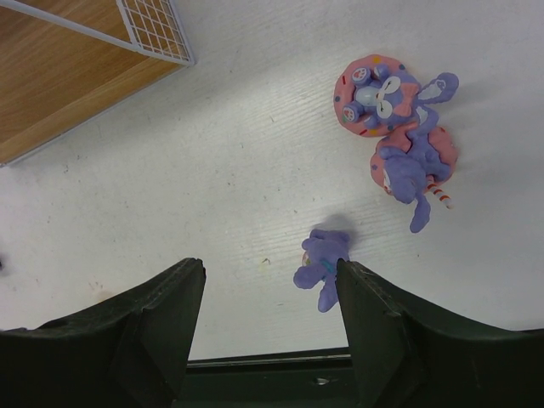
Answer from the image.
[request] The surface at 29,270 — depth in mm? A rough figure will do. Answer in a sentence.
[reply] Its depth is about 457 mm.
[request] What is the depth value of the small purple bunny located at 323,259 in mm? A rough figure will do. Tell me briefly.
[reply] Estimated at 259 mm.
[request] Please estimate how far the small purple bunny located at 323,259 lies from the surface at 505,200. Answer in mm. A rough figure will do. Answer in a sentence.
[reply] It's about 152 mm.
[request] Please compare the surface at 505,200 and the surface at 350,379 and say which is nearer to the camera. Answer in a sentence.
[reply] The surface at 505,200 is closer.
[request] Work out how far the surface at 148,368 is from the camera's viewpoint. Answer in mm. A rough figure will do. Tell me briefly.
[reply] Approximately 84 mm.
